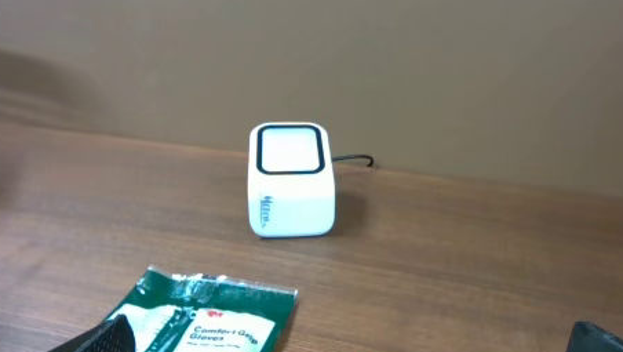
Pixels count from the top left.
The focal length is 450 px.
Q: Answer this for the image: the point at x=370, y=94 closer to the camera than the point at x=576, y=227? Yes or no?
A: No
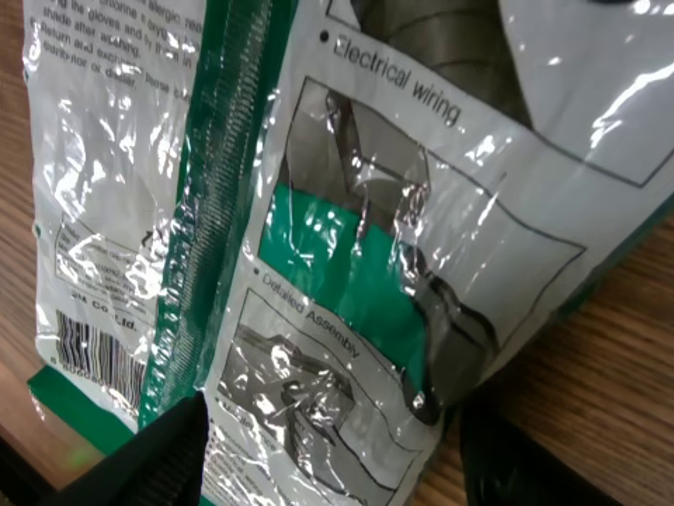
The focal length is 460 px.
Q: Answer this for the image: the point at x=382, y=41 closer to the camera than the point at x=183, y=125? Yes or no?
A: Yes
